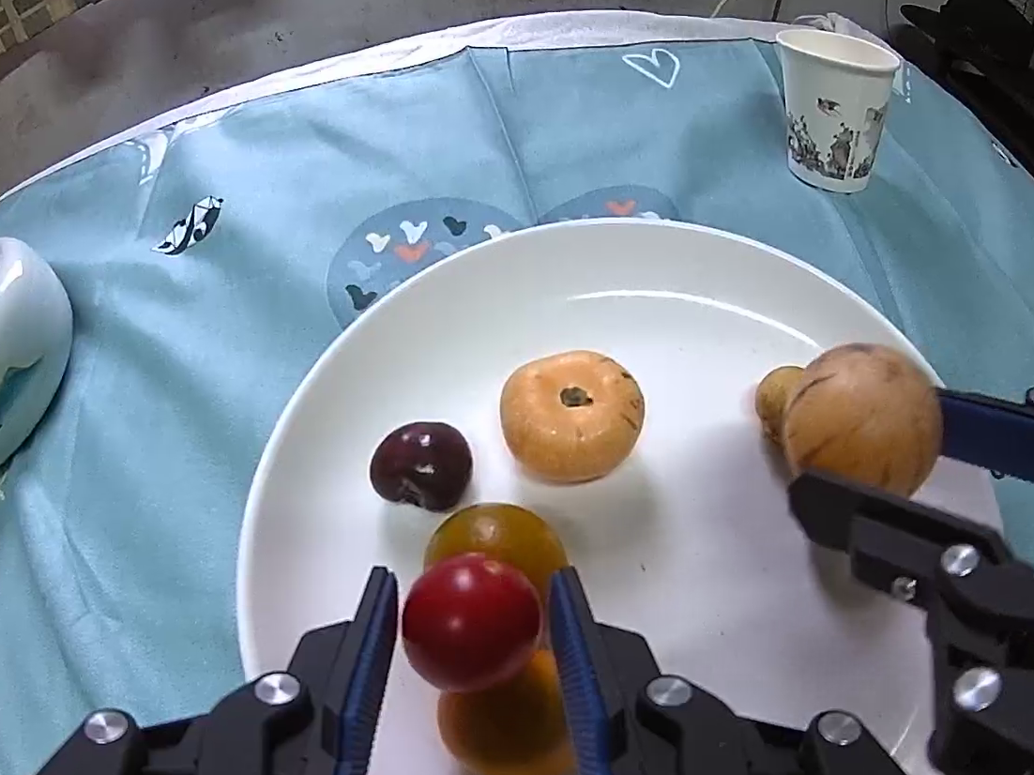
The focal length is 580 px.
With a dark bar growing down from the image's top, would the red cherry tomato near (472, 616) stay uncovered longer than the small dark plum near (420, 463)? yes
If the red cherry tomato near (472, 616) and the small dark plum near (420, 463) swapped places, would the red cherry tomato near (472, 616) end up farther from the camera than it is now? yes
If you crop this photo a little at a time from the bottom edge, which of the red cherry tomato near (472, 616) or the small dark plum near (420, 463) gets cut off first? the red cherry tomato
